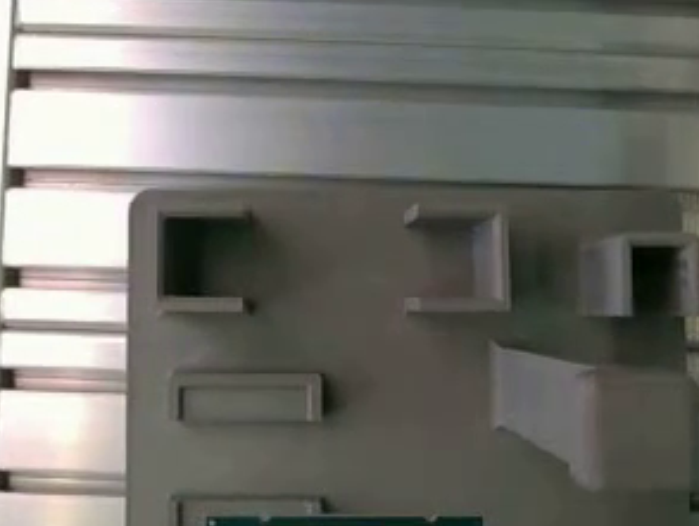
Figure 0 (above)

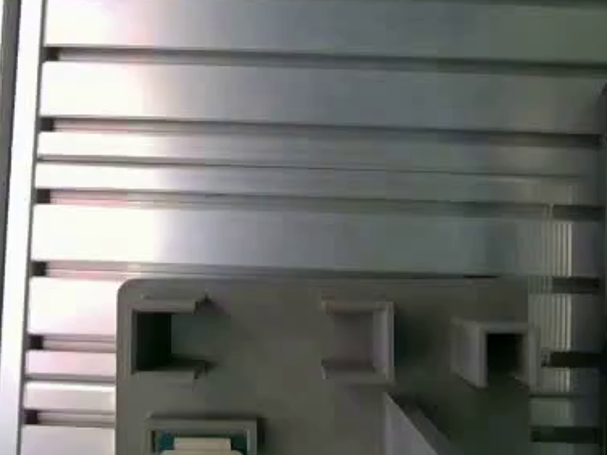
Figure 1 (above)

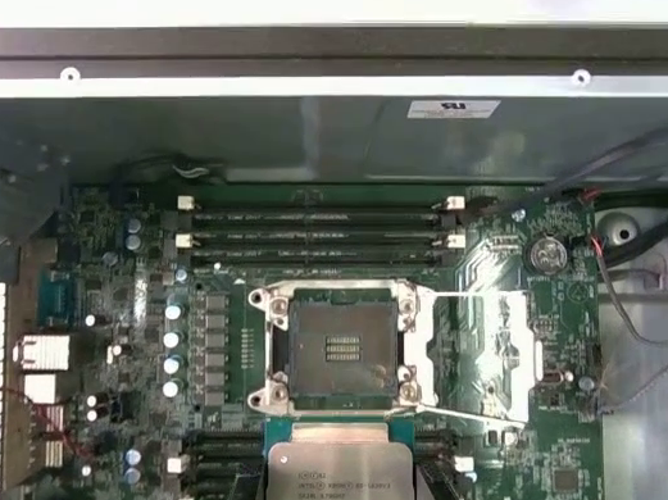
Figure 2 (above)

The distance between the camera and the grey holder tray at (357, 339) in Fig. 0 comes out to 366 millimetres.
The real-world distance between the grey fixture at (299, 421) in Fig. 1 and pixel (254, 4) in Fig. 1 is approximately 228 millimetres.
